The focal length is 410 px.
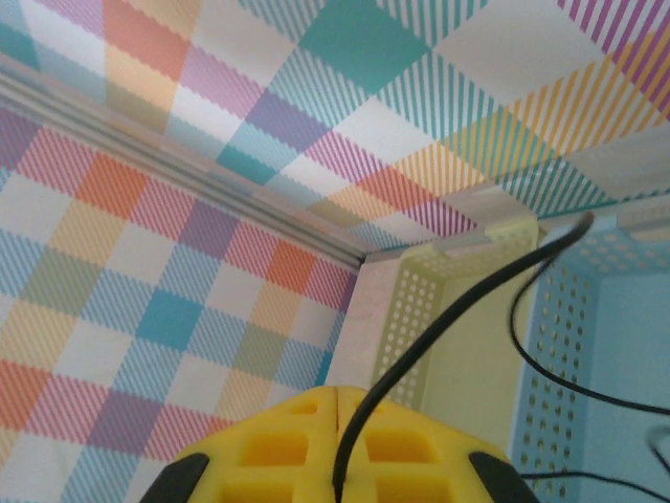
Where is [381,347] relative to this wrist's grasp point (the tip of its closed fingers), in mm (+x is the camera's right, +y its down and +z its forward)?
(63, 83, 424)

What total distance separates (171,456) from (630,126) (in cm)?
76.4

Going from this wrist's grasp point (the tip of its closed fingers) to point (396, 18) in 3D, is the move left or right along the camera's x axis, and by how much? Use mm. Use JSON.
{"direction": "right", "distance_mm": 50}

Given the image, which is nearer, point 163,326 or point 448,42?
point 448,42

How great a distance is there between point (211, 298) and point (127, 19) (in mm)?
461

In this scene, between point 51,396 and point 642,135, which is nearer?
point 642,135

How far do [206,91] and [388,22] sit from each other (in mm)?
261

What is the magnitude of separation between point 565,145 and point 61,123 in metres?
0.71

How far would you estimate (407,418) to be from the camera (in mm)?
74

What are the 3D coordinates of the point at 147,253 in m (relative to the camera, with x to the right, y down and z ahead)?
(-0.315, 0.000, 0.705)

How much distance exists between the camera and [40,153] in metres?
0.65

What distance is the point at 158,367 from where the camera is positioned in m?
0.69

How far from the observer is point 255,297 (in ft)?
2.58

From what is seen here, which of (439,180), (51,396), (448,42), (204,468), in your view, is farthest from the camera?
(51,396)

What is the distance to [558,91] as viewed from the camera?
0.33 meters

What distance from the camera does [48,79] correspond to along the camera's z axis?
0.59 metres

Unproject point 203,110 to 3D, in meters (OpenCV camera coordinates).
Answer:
(-0.167, -0.187, 0.540)

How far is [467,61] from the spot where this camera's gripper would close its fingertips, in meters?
0.33

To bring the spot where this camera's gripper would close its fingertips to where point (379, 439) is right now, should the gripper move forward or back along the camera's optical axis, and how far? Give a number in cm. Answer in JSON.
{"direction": "back", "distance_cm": 2.1}

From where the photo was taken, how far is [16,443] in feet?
1.94

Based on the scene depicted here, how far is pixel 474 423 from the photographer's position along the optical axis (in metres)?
0.45

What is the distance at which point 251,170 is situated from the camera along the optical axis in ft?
2.19

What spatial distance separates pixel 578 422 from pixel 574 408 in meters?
0.01

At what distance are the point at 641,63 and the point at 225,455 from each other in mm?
362

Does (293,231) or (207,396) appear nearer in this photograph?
(207,396)

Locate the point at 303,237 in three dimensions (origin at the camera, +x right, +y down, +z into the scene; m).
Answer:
(-0.054, -0.031, 0.826)

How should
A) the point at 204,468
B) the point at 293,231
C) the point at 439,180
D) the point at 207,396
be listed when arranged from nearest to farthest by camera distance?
the point at 204,468, the point at 439,180, the point at 207,396, the point at 293,231
